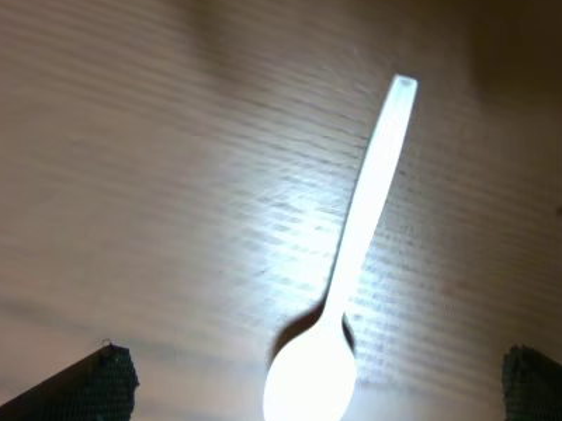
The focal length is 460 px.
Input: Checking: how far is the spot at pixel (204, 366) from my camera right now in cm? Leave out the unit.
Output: 20.7
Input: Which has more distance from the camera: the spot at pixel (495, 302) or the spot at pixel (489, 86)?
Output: spot at pixel (495, 302)
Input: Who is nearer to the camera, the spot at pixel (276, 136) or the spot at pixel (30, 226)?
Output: spot at pixel (276, 136)
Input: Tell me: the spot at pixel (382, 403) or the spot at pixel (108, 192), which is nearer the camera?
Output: spot at pixel (108, 192)
